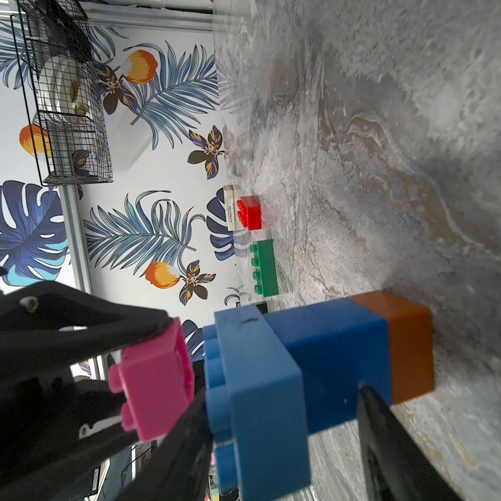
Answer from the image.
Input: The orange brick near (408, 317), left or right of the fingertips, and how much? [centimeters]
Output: Right: 4.2 cm.
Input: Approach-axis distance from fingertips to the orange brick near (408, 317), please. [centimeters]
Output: Around 1.6 cm.
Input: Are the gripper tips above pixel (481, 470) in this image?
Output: Yes.
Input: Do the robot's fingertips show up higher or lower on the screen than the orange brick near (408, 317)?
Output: Lower.
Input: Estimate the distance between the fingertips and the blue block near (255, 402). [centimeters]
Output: Around 3.4 cm.
